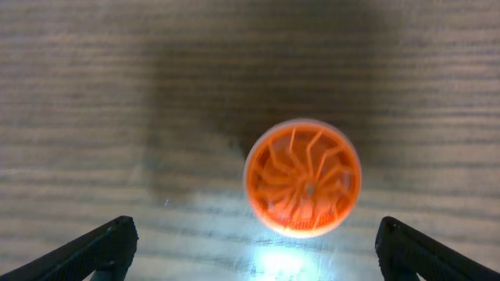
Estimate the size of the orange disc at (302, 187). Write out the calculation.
Physical span: about 5.3 cm
Opposite edges: (302, 119), (302, 237)
Span in pixels = 237 - 119 = 118 px
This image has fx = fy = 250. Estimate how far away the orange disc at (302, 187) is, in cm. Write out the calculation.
Distance = focal length * physical span / span in pixels = 250 * 5.3 / 118 = 11.2 cm
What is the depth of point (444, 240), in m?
0.136
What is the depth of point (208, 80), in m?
0.132
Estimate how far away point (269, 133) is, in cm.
11.0
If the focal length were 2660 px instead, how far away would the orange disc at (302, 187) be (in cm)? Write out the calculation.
Distance = focal length * physical span / span in pixels = 2660 * 5.3 / 118 = 119.5 cm
